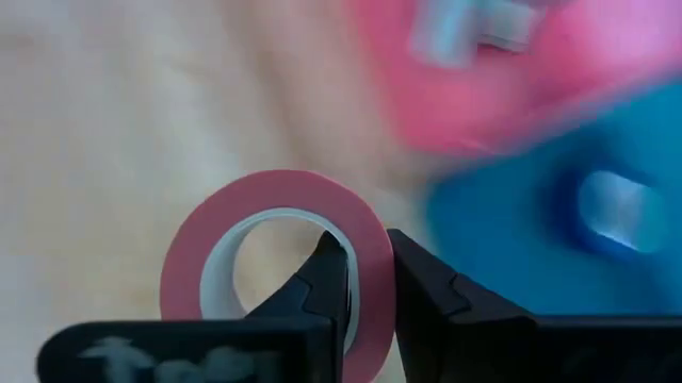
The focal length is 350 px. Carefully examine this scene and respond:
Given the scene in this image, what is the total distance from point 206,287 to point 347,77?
15.1cm

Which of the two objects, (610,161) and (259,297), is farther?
(610,161)

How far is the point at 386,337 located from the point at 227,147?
13.6cm

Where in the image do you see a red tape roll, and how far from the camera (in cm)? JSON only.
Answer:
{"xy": [278, 267], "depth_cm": 18.8}

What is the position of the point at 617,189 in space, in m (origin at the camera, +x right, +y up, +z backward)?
(0.191, 0.000, -0.236)

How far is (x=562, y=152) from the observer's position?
9.01 inches

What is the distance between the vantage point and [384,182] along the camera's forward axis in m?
0.203

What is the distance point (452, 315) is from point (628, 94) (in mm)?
272

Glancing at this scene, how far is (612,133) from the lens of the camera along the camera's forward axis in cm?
23.8

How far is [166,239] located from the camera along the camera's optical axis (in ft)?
0.578

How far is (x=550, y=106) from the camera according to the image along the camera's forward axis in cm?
22.8

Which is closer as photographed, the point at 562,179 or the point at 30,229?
the point at 30,229

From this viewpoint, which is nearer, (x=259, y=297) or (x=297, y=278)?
(x=297, y=278)

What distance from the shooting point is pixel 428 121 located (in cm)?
21.0

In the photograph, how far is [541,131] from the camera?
8.91 inches

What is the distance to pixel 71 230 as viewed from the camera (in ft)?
0.549

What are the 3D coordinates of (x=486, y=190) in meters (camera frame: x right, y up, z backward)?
(0.091, -0.001, -0.216)

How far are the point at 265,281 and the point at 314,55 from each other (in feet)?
0.423
